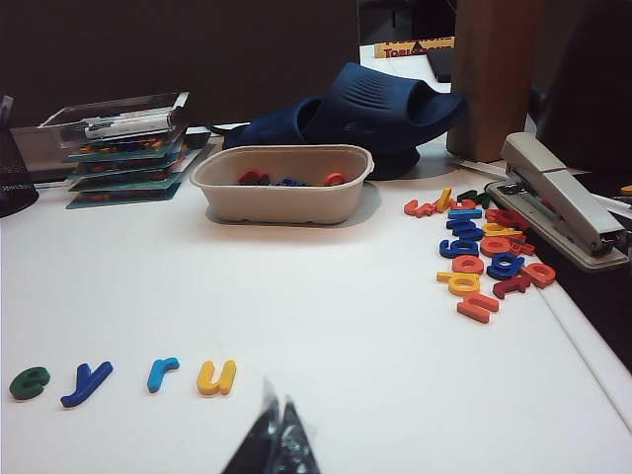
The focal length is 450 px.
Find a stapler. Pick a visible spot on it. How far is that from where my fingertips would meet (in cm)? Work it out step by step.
Where the fingertips would meet: at (279, 410), depth ≈ 9.6 cm
Stapler: at (563, 203), depth ≈ 37.2 cm
Forward = object depth - fingertip depth = 37.2 - 9.6 = 27.6 cm
Right of the fingertips ≈ 20.8 cm
Down from the fingertips ≈ -6.3 cm
Distance = √(forward² + right² + down²) = √(27.6² + 20.8² + (-6.3)²) = 35.1 cm
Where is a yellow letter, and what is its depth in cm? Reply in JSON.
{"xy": [217, 376], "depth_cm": 29.9}
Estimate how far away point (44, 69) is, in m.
0.67
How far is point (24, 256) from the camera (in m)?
0.46
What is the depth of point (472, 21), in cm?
48.9
